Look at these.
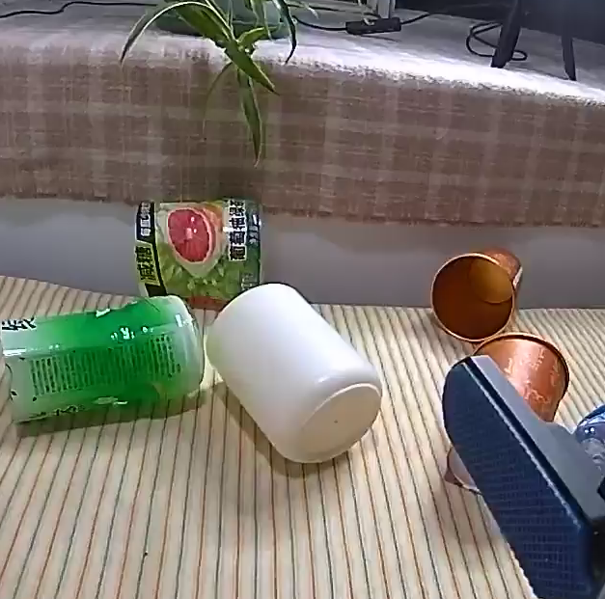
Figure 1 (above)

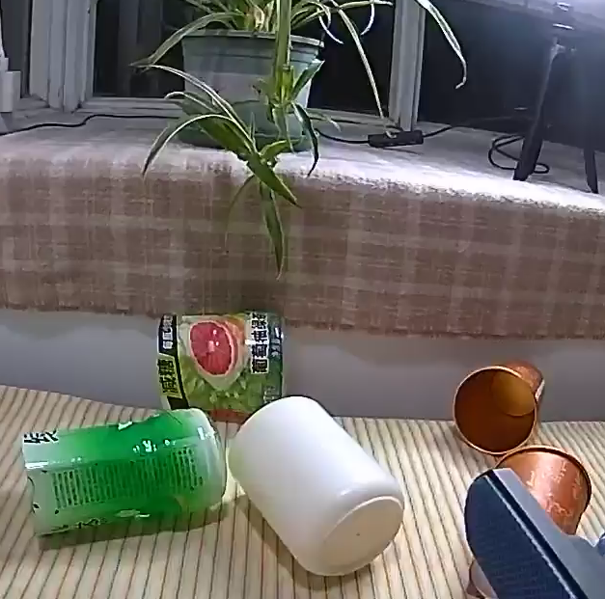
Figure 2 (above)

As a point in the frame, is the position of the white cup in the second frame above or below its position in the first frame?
below
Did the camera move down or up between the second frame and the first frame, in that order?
down
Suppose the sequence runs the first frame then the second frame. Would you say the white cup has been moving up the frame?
no
